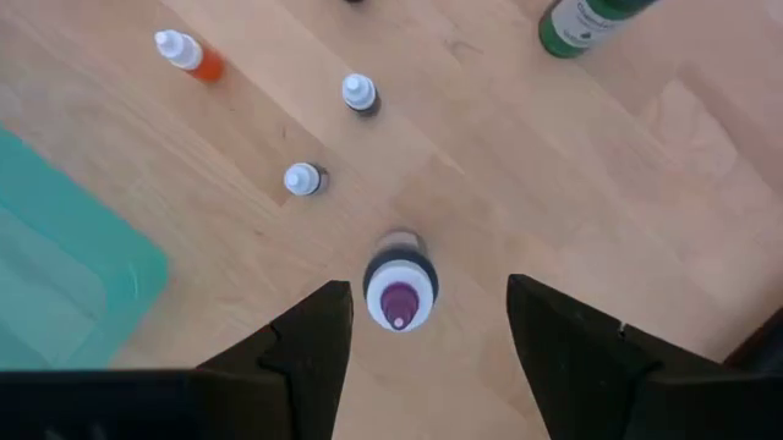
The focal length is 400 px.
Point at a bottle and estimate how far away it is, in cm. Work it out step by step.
Position in the image: (193, 56)
Edges: (155, 34), (221, 74)
Span in the image = √((221 − 155)² + (74 − 34)²) = 77 px
Real span ≈ 4.3 cm
Distance = focal length × real span ÷ span in the image = 400 × 4.3 ÷ 77 = 22.3 cm
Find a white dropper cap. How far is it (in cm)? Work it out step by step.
Position in the image: (302, 176)
Edges: (302, 163), (302, 194)
Span in the image = 194 − 163 = 31 px
Real span ≈ 1.7 cm
Distance = focal length × real span ÷ span in the image = 400 × 1.7 ÷ 31 = 21.9 cm
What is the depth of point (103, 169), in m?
0.255
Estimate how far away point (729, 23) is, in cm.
24.3
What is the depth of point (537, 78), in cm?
24.9
